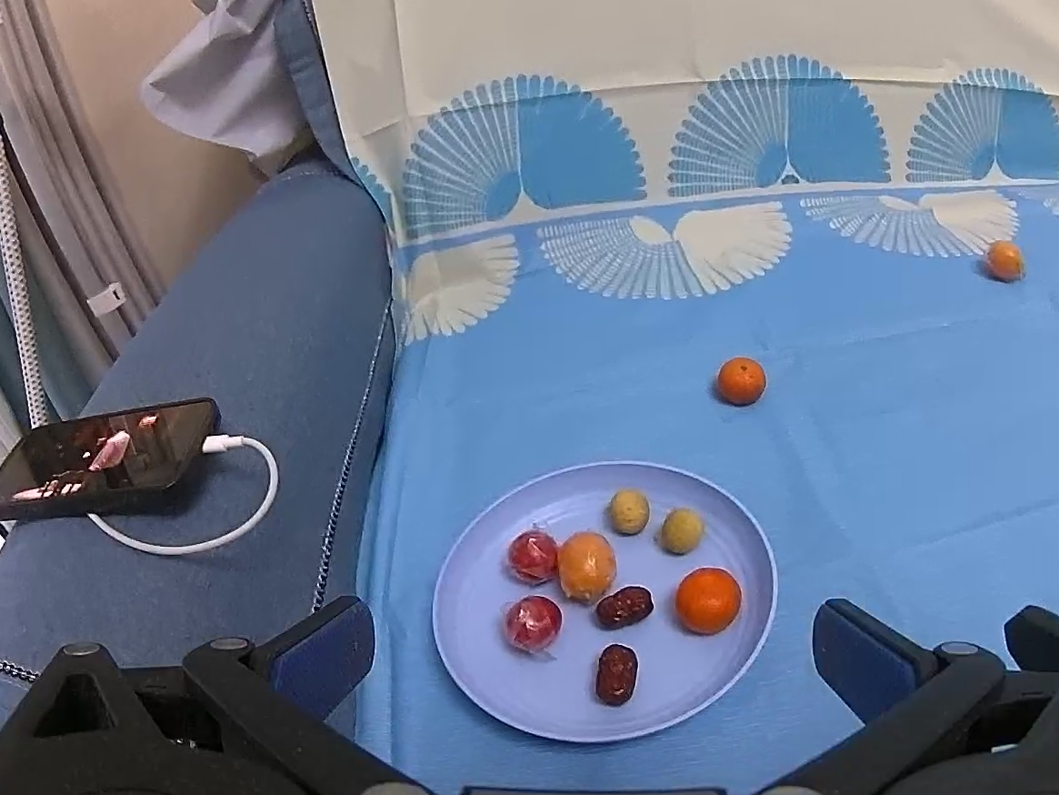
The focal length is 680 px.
The arm must reach the phone, starting from the orange seen at (706,602); which direction across the image is that, left or right?
=> Left
If a sideways scanning beam hits the phone after the orange seen at (706,602), is it travelling toward the left or right?
=> Left
Would the claim that the orange seen at (706,602) is smaller than the lilac plate seen at (544,697) be incorrect for the real objects?
=> No
